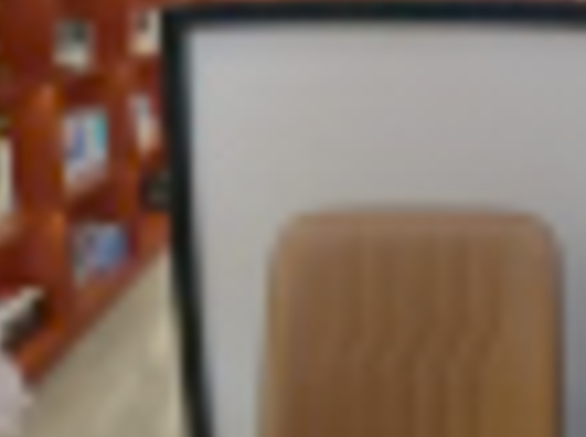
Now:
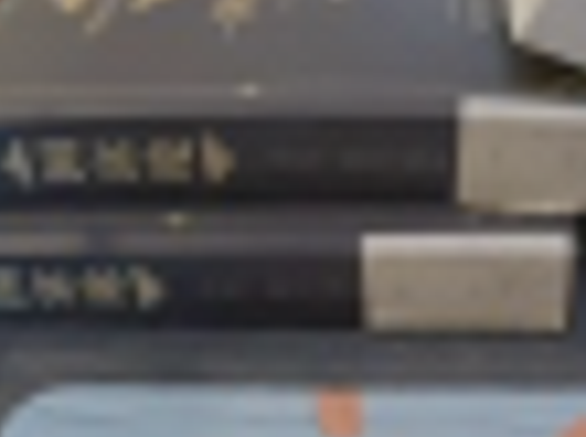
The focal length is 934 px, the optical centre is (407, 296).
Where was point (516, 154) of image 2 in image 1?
out of view
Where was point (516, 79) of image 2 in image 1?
out of view
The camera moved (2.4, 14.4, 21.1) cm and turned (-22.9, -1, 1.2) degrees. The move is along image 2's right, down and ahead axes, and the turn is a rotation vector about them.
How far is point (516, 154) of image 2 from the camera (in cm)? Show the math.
Match in image 1: out of view, so can't triangulate
Depth by eye ~ 26.5 cm
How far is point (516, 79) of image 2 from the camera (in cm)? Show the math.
Match in image 1: out of view, so can't triangulate
Depth by eye ~ 27.0 cm
